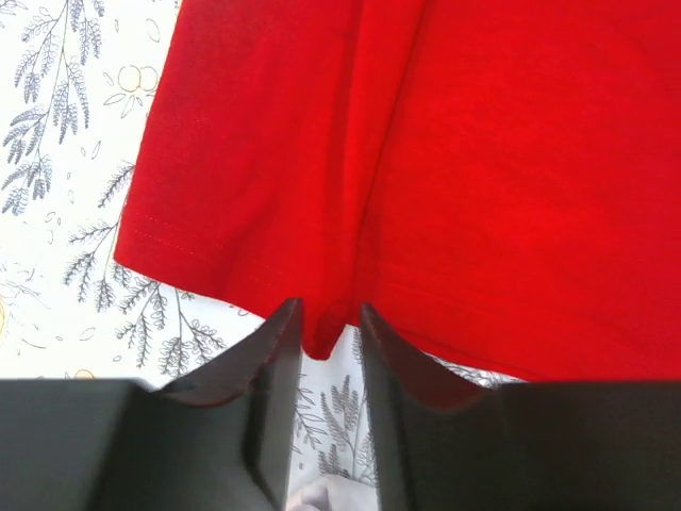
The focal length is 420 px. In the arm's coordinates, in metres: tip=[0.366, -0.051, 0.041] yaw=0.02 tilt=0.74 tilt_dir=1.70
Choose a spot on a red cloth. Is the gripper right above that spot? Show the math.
Red cloth: at (460, 165)
Going straight down, the gripper lands at: (333, 298)
Gap right in the image ≈ 0.047 m
Gap up in the image ≈ 0.052 m
Image right, in the arm's axes = (cos(yaw), sin(yaw)) = (cos(0.02), sin(0.02)) = (1.000, 0.020)
Image up, in the arm's axes = (-sin(yaw), cos(yaw)) = (-0.020, 1.000)
Move = gap right * image right + gap up * image up = 0.047 * (1.000, 0.020) + 0.052 * (-0.020, 1.000) = (0.046, 0.053) m
New position = tip + move = (0.366, -0.051) + (0.046, 0.053) = (0.412, 0.002) m
Length of the move = sqrt(0.046^2 + 0.053^2) = 0.070 m
Lined up (within 0.02 m)? 0.070 >= 0.02, so no
